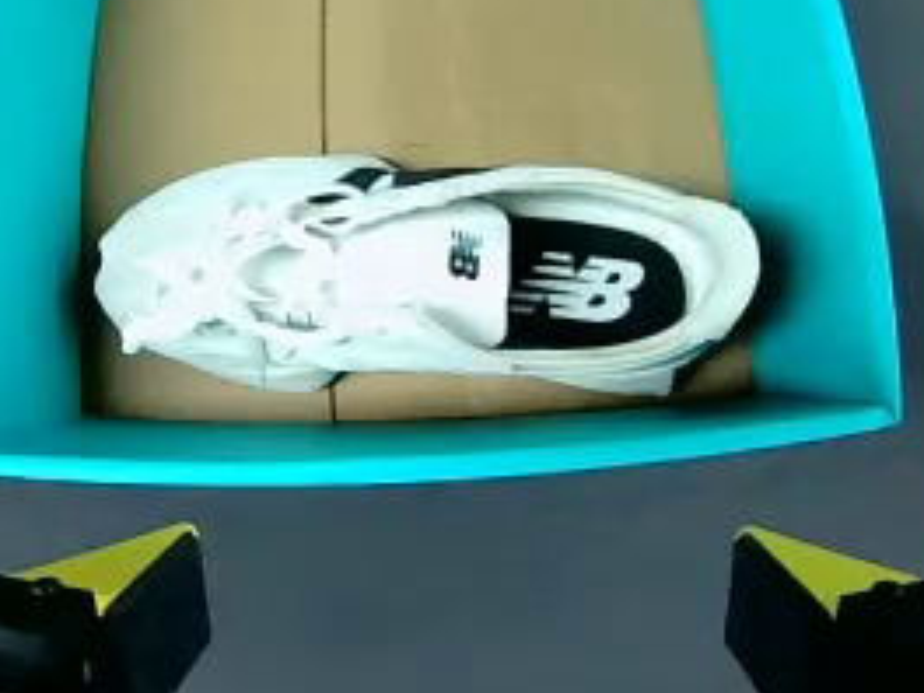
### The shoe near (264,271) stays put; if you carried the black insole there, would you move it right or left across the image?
left

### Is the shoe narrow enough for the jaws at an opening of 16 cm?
yep

